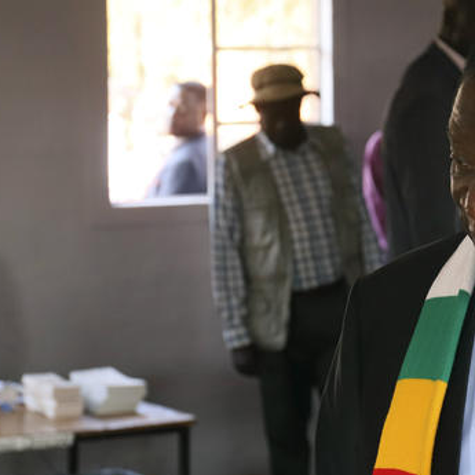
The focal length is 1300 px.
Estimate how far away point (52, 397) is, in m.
4.738
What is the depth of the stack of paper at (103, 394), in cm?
480.1
